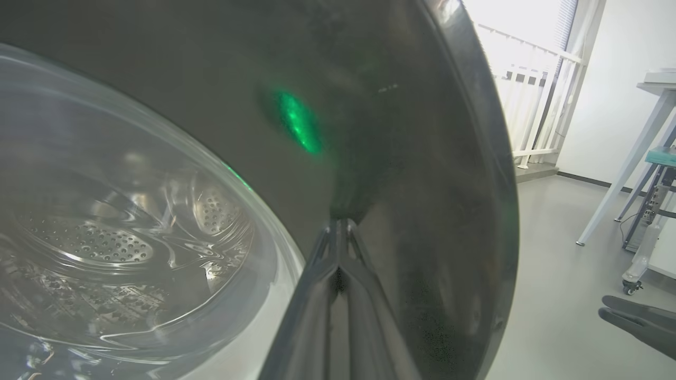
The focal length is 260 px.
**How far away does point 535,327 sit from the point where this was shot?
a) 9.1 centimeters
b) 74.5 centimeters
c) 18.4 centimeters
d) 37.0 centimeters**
b

